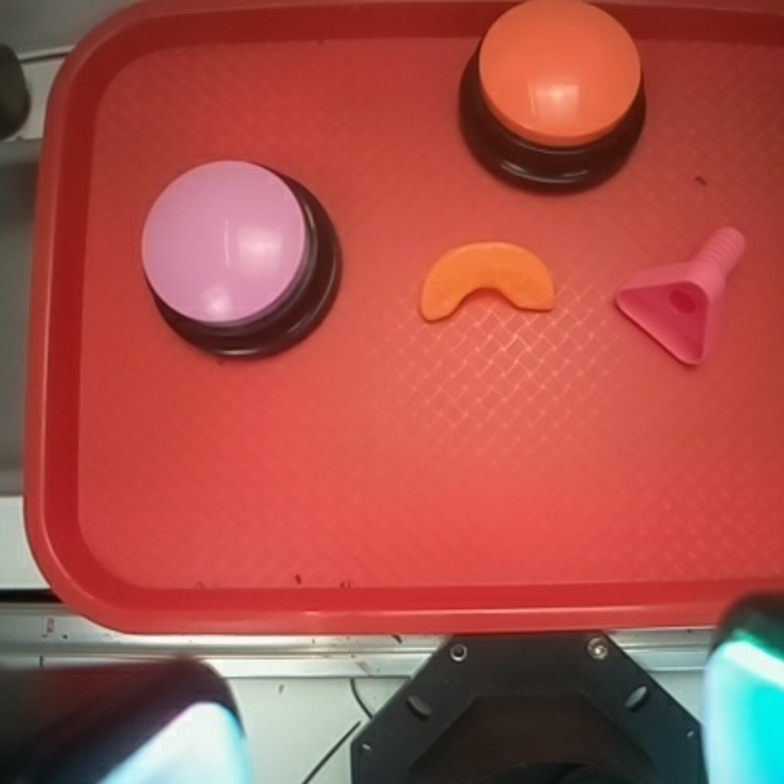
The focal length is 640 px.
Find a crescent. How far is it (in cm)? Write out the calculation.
Pixel: (487, 280)
Opposite edges: (424, 284), (551, 273)
Size in the image = √((551 − 424)² + (284 − 273)²) = 127 px
Actual size ≈ 5.7 cm
Depth = focal length × actual size / size in the image = 640 × 5.7 / 127 = 28.7 cm
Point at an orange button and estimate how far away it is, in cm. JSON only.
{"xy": [556, 87], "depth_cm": 26.6}
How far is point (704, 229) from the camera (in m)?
0.30
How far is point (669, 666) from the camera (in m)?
0.28
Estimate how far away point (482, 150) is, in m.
0.29
